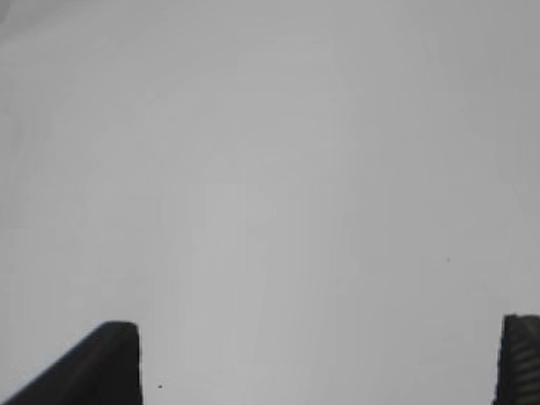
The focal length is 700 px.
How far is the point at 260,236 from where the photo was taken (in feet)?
1.372

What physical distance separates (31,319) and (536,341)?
336 millimetres

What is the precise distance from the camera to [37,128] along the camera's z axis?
47.7cm

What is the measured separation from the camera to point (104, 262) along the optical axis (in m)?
0.411

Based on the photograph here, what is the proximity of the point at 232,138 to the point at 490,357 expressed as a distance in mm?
216

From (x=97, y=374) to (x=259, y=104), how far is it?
0.396m

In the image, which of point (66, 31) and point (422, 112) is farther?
point (66, 31)

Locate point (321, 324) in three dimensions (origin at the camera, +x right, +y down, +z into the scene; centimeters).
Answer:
(2.8, 6.7, 38.0)

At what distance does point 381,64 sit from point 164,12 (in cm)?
17.2

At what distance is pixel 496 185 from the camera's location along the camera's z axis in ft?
1.428

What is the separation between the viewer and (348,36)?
52.6cm

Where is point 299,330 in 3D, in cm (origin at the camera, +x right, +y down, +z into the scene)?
(1.6, 7.0, 37.9)

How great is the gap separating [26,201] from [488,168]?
0.950 ft

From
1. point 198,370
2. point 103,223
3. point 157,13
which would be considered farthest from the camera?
point 157,13

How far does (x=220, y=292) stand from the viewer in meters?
0.395

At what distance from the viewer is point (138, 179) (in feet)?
1.470

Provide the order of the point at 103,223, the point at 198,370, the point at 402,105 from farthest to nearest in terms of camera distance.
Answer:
the point at 402,105 > the point at 103,223 > the point at 198,370

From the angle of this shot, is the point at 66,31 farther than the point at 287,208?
Yes

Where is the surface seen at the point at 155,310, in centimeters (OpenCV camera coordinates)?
(-6.3, 6.0, 39.0)

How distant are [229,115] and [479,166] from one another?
6.72 inches

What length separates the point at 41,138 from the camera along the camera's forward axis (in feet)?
1.547

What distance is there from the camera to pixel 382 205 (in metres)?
0.429

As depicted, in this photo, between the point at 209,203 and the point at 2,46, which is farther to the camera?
the point at 2,46
